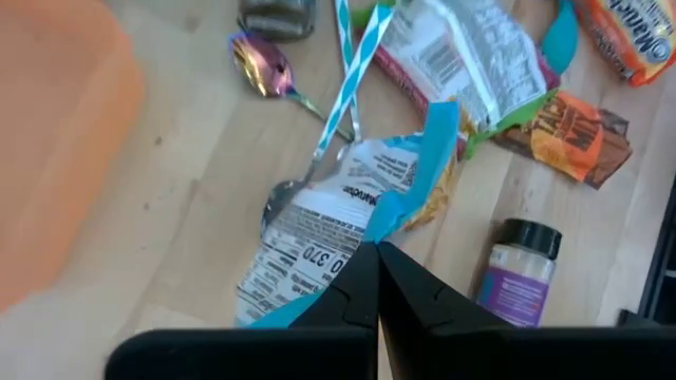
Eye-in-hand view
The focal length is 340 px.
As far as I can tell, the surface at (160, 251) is 240 millimetres from the camera.
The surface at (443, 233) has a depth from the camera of 288 millimetres.
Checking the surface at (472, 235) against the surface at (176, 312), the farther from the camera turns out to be the surface at (472, 235).
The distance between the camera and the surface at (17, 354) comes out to 218 millimetres.
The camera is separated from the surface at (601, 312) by 321 millimetres.
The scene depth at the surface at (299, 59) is 267 millimetres.
